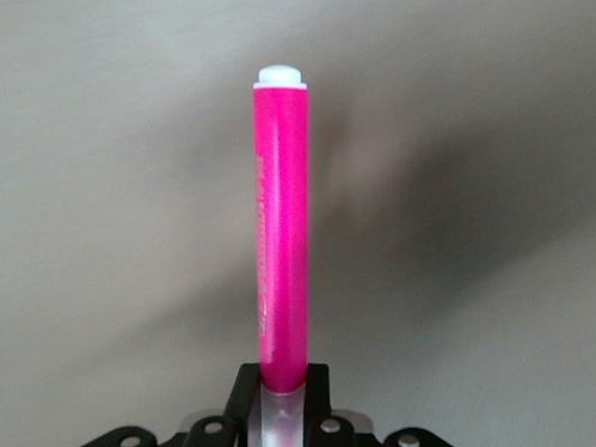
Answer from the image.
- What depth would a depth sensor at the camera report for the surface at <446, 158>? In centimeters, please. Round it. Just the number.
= 17
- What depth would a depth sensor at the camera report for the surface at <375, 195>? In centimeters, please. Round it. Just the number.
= 18
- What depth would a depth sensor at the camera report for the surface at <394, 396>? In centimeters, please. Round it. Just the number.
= 21
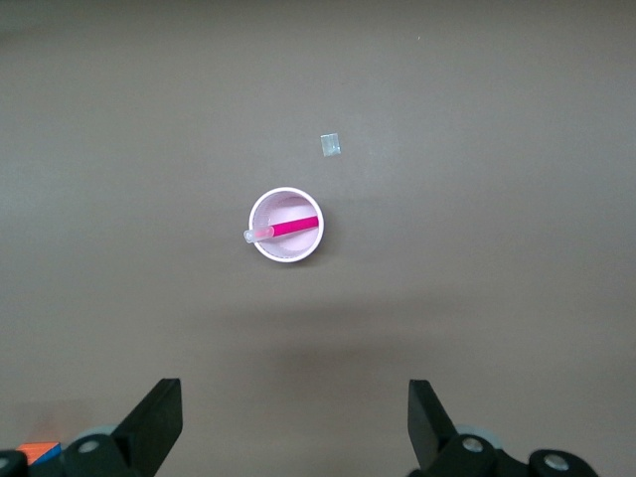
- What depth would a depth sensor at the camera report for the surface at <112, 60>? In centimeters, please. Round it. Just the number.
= 54
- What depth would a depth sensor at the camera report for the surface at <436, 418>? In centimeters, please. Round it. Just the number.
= 12
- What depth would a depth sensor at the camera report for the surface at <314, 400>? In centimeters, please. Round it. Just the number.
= 57
